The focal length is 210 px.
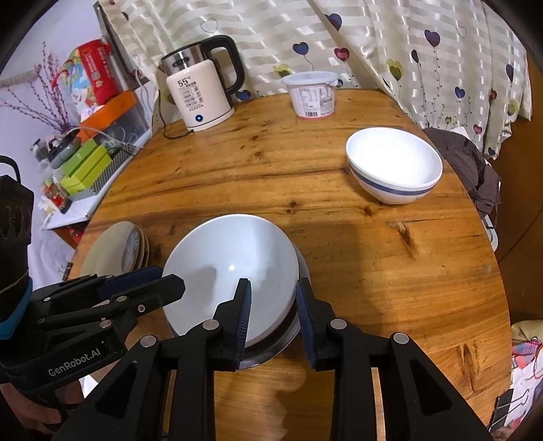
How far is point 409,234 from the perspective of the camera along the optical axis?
18.9 cm

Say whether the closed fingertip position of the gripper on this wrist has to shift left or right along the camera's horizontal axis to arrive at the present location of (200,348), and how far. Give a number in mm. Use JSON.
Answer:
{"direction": "left", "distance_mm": 27}

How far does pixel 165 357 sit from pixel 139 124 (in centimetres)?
91.5

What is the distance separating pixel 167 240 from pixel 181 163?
20.4 centimetres

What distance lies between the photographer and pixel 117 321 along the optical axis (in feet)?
0.26

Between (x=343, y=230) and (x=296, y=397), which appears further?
(x=343, y=230)

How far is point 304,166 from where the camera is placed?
291 millimetres

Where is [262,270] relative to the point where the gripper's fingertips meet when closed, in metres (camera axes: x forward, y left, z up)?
(0.040, 0.008, 0.004)

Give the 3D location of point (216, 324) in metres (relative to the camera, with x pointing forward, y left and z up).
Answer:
(0.077, 0.022, -0.038)

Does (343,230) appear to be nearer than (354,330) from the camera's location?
No

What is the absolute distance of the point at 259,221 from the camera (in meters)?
0.17

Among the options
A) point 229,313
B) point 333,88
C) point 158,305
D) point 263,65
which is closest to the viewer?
point 229,313

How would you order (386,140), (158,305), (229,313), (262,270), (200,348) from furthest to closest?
(386,140) → (262,270) → (158,305) → (229,313) → (200,348)

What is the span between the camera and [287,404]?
0.13 m

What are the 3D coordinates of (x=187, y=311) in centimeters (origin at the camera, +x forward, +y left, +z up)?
(14.9, 6.7, -6.5)

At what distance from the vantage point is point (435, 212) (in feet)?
0.64

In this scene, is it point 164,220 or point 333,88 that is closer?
point 164,220

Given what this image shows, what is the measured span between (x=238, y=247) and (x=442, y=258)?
0.683 ft

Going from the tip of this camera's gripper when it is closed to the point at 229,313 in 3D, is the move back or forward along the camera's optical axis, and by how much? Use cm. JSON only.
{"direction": "back", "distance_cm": 4.2}

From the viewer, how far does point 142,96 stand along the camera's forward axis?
0.59 m

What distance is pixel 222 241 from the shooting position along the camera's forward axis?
183mm

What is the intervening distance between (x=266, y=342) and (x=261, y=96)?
2.139 feet

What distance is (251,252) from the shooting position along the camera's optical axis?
0.580ft

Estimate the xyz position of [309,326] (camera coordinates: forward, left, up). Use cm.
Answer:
(8.0, -1.6, -4.0)

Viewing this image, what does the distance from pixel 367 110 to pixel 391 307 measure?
417 millimetres

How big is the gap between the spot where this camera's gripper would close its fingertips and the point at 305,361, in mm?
79

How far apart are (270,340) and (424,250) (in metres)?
0.18
